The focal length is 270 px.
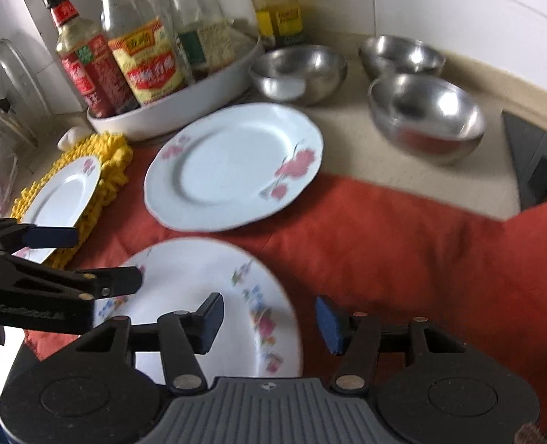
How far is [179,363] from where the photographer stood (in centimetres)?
6.1

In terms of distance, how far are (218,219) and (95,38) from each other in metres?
0.273

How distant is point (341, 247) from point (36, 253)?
0.315 meters

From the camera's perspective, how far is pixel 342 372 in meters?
0.060

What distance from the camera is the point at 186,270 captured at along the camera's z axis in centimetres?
18.9

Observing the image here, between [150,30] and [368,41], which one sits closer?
[150,30]

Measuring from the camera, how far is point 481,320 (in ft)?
0.432

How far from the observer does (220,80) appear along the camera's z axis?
0.295 m

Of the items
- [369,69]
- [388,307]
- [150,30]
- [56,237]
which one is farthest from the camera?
[369,69]

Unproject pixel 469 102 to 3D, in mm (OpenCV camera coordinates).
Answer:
(191, -119, 200)

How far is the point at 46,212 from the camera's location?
0.270m

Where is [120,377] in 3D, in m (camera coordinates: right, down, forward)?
(-0.036, 0.036, 0.050)

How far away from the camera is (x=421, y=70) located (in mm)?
241

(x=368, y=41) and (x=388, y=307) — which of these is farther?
(x=368, y=41)

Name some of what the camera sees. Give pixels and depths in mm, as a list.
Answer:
- red cloth [396, 245]: 179 mm

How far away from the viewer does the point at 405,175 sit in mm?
221

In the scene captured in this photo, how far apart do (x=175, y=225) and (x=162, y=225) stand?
2.9cm

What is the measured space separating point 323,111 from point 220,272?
0.216 m
